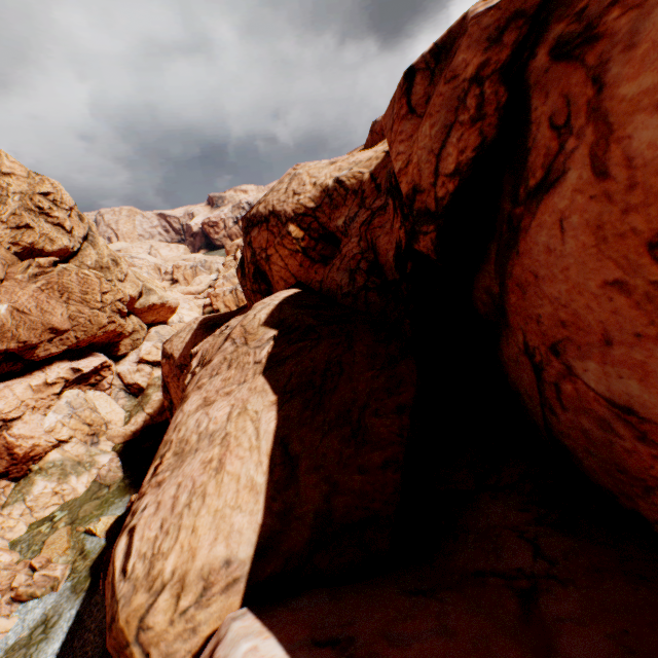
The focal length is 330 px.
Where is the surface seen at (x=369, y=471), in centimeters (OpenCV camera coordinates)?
(96, 336, 777)

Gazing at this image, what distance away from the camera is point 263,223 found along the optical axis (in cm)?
1880

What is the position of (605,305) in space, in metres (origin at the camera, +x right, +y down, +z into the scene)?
(4.62, -0.39, 5.50)

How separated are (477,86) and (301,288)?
11.8 meters

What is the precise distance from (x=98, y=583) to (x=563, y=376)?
92.4 ft

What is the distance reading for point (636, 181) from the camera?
4676 mm

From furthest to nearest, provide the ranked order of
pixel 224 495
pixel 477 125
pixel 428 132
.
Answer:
1. pixel 428 132
2. pixel 224 495
3. pixel 477 125

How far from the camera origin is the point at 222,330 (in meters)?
18.1

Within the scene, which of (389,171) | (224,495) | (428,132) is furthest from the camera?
(389,171)

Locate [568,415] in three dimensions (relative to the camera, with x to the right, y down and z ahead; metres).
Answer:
(4.93, 1.79, 6.79)

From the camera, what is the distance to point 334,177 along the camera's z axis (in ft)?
53.5

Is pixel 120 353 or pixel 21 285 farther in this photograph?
pixel 120 353

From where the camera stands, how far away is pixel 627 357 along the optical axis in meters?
5.21

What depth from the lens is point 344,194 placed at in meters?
15.5

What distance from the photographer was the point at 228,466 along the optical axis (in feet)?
28.1

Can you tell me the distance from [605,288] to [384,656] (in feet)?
21.6

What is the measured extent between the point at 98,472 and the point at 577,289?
140 feet

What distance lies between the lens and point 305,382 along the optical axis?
9805 mm

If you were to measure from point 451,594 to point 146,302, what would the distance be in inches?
1971

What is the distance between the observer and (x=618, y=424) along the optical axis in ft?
18.2

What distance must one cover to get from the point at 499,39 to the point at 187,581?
12783mm

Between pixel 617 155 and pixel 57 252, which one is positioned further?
pixel 57 252

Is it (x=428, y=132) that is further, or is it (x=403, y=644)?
(x=428, y=132)
